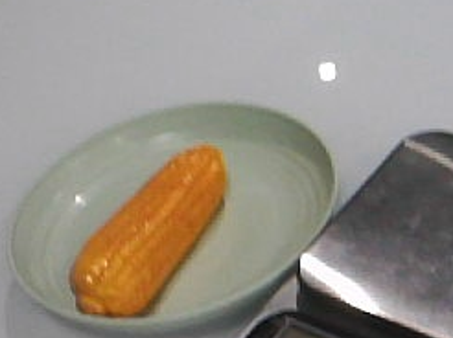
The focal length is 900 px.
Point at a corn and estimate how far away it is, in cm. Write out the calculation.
Pixel: (140, 245)
Edges: (119, 207), (184, 256)
Apparent size = √((184 - 119)² + (256 - 207)²) = 81 px
Real size ≈ 4.5 cm
Depth = focal length × real size / apparent size = 900 × 4.5 / 81 = 50.0 cm
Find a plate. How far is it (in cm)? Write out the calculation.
Pixel: (280, 195)
Edges: (13, 272), (332, 166)
Apparent size = √((332 - 13)² + (272 - 166)²) = 336 px
Real size ≈ 19.3 cm
Depth = focal length × real size / apparent size = 900 × 19.3 / 336 = 51.7 cm
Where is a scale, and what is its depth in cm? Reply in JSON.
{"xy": [424, 331], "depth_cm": 41.6}
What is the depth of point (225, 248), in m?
0.53
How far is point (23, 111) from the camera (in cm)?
70.2
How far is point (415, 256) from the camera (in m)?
0.45
